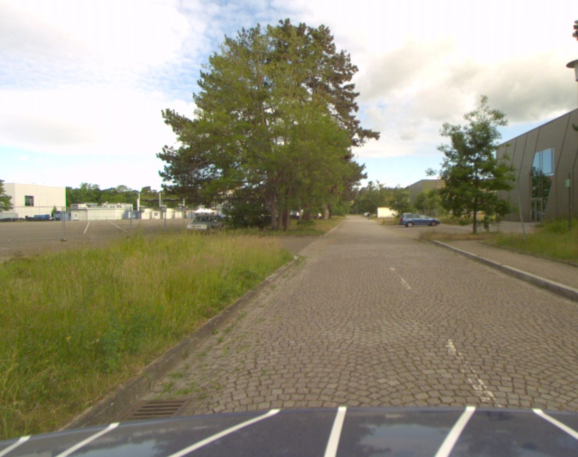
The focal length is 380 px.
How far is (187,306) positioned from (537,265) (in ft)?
30.8

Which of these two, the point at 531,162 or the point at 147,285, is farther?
the point at 531,162

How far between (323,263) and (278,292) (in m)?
4.11

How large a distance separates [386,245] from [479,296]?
426 inches

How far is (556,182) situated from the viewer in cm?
3227

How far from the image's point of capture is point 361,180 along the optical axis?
67078 mm

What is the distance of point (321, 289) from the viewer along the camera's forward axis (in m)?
8.54

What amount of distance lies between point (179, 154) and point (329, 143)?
46.7 ft

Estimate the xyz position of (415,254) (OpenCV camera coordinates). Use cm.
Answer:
(501, 101, 1427)

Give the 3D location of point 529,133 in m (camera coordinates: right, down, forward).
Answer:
(26.20, -10.33, 37.60)

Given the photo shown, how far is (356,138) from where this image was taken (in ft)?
126

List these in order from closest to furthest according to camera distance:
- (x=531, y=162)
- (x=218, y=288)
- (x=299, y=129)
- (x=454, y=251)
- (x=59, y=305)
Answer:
1. (x=59, y=305)
2. (x=218, y=288)
3. (x=454, y=251)
4. (x=299, y=129)
5. (x=531, y=162)

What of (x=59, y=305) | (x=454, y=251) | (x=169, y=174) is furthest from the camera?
(x=169, y=174)

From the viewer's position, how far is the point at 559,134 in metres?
31.8

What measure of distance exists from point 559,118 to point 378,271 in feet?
109

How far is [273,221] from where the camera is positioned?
27582 mm

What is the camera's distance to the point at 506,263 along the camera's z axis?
10.7 m

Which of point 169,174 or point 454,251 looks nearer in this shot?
point 454,251

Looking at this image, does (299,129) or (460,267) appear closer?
(460,267)

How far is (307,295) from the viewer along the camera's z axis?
8.01 m

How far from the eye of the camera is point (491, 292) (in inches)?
292

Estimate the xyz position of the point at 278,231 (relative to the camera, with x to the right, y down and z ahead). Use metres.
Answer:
(-0.52, 0.21, 27.03)

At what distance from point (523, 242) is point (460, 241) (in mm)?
5003
